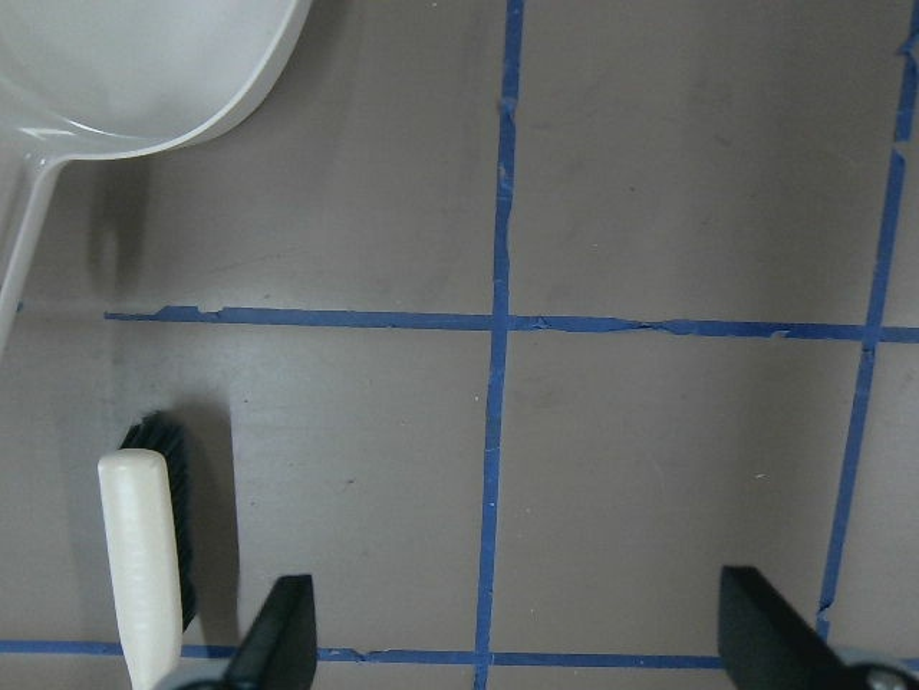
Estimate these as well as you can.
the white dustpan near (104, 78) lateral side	left
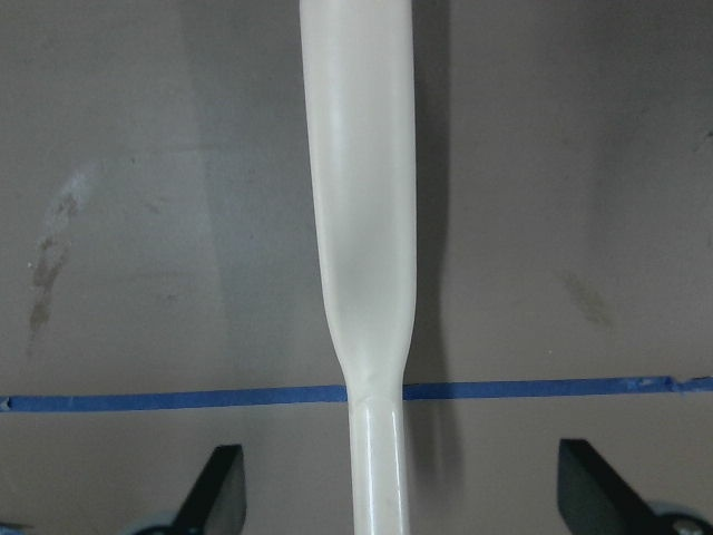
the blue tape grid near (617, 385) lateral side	right
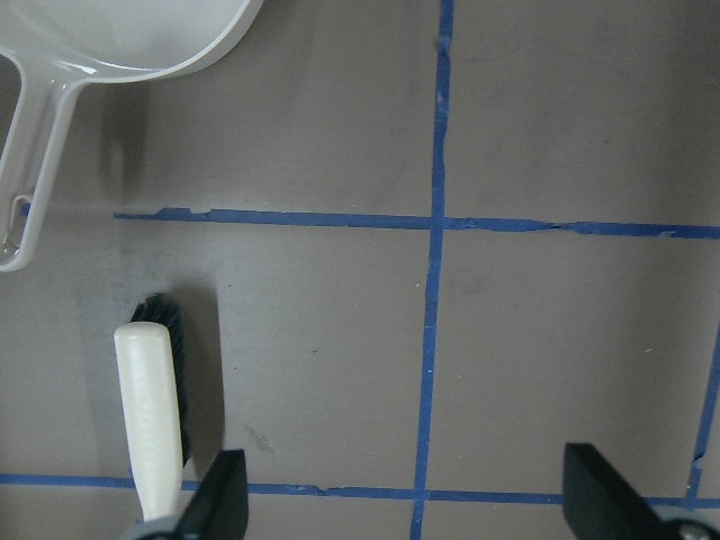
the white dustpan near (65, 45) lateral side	left
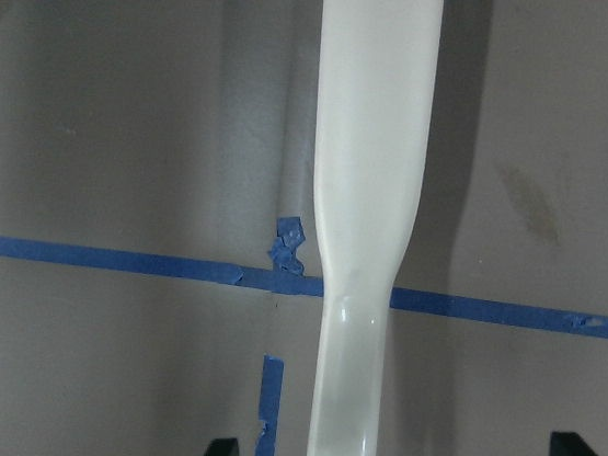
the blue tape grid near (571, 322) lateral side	right
